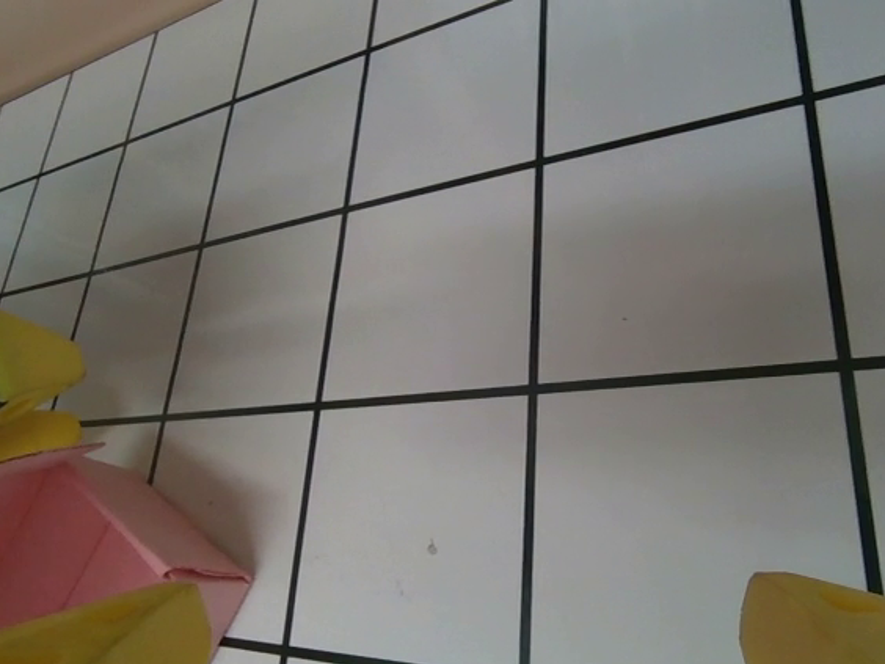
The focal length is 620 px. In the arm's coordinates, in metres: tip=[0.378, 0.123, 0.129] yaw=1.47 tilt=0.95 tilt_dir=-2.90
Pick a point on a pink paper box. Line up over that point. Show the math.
Pink paper box: at (69, 529)
Where the gripper would land: (635, 630)
Gap right in the picture ≈ -0.252 m
Gap up in the picture ≈ 0.050 m
Picture right, in the arm's axes = (cos(yaw), sin(yaw)) = (cos(1.47), sin(1.47)) = (0.101, 0.995)
Picture up, in the arm's axes = (-sin(yaw), cos(yaw)) = (-0.995, 0.101)
Move = gap right × picture right + gap up × picture up = -0.252 × (0.101, 0.995) + 0.050 × (-0.995, 0.101) = (-0.075, -0.246) m
Target = tip + move = (0.378, 0.123) + (-0.075, -0.246) = (0.303, -0.123) m
Distance to move = √((-0.075)² + (-0.246)²) = 0.257 m
Lined up already (within 0.02 m)? 0.257 ≥ 0.02, so no
